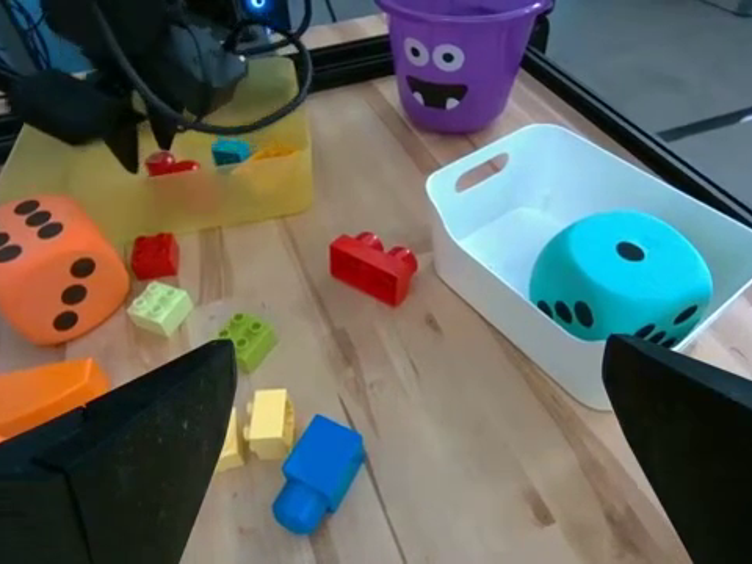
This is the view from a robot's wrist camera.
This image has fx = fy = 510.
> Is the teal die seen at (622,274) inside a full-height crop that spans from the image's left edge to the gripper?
No.
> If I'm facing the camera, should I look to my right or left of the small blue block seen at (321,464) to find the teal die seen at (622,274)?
Left.
